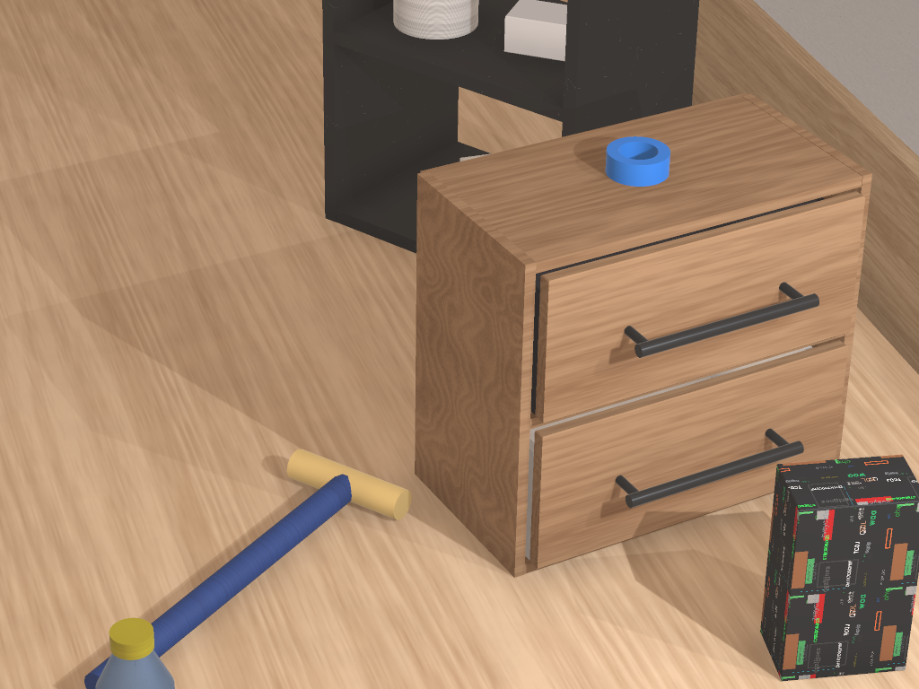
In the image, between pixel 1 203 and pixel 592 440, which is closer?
pixel 592 440

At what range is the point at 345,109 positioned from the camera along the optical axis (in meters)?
2.464

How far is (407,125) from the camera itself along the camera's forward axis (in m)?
2.560

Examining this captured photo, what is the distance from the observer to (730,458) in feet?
6.708

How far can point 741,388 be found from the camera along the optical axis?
6.602 feet

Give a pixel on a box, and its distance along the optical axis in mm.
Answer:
(841, 567), 1842 mm

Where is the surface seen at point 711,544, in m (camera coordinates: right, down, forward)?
(0.208, 0.165, 2.044)

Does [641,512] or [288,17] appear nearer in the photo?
[641,512]

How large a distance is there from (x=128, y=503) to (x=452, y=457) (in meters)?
0.278

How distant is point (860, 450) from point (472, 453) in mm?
375

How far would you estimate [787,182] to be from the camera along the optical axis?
6.475ft

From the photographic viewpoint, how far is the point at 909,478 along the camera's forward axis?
6.056 ft

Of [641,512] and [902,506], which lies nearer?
[902,506]

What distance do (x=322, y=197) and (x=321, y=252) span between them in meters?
0.117

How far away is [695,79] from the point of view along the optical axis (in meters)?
2.761

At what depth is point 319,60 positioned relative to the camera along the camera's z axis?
285.0 cm

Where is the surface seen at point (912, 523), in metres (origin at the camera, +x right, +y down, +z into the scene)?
(0.336, 0.133, 1.831)

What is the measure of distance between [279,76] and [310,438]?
752 millimetres
